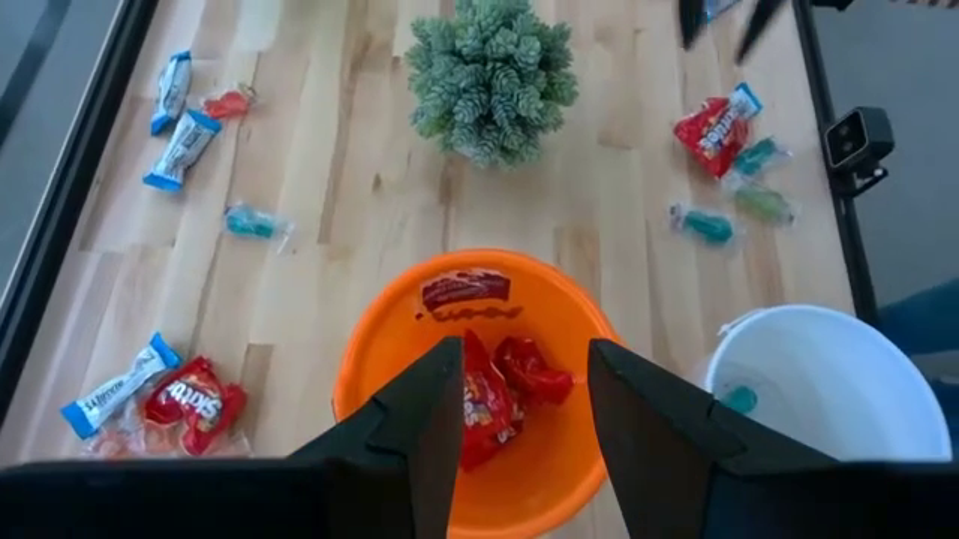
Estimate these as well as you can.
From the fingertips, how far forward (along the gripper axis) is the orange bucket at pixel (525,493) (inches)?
Estimated 5.4 inches.
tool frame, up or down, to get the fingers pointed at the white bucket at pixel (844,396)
Go down.
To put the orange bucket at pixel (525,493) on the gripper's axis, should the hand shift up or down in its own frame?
Move down.
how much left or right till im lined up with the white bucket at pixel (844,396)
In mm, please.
My estimate is 251 millimetres right.
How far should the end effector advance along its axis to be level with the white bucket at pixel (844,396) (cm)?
Close to 20.2 centimetres.
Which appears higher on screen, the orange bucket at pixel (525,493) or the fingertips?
In the picture, the fingertips appear higher than the orange bucket at pixel (525,493).
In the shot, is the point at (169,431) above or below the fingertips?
In the shot, the point at (169,431) is below the fingertips.
